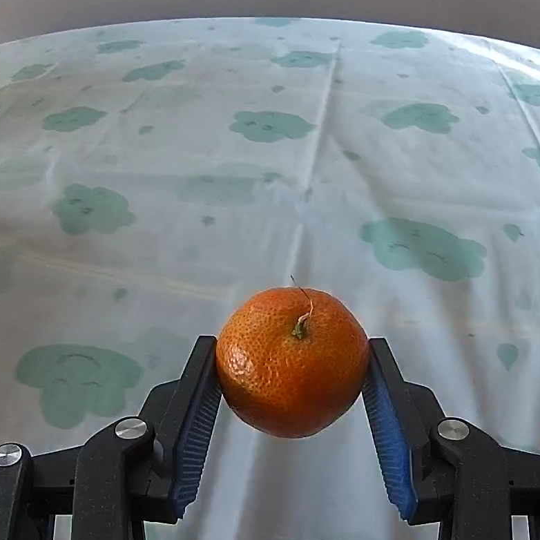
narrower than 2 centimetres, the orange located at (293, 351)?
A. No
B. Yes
A.
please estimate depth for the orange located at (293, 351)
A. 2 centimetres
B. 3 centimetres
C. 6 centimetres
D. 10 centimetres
D.
